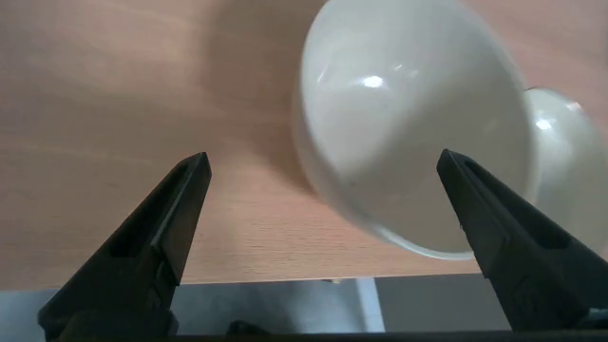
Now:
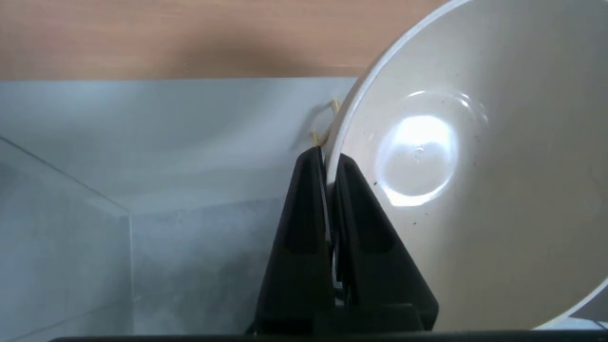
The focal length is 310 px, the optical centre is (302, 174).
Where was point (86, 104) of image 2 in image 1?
out of view
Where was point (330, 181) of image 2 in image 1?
moved
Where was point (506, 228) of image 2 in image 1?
out of view
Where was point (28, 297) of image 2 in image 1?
out of view
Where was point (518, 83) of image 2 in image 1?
out of view
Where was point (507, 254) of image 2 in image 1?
out of view
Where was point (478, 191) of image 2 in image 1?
out of view
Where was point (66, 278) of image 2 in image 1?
out of view
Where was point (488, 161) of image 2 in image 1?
out of view
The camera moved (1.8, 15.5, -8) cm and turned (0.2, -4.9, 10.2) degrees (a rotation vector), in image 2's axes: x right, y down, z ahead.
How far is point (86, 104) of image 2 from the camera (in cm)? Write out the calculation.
Same point in image 1: out of view, so can't triangulate
Depth by eye ≈ 24.8 cm
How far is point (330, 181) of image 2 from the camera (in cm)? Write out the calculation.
Same point in image 1: it moved, so can't triangulate
Depth by eye ≈ 10.0 cm
